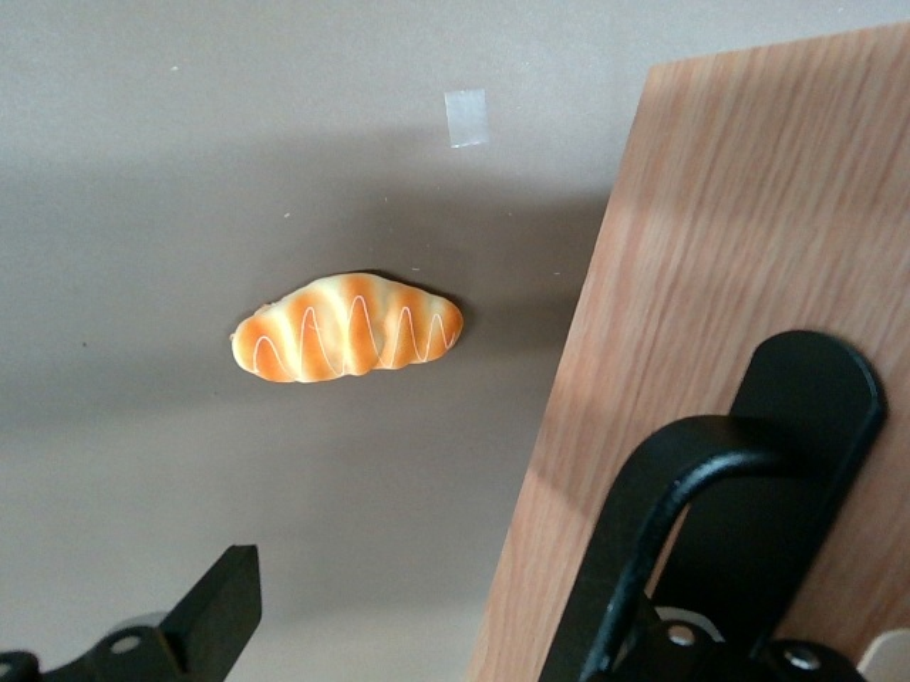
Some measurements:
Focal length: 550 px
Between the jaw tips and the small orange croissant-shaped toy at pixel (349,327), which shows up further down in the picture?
The jaw tips
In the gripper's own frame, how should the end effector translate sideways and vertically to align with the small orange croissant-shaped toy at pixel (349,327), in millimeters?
50 mm left, 39 mm up
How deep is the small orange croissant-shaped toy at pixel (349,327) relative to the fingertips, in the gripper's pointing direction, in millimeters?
Roughly 160 mm
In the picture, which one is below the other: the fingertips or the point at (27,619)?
The point at (27,619)
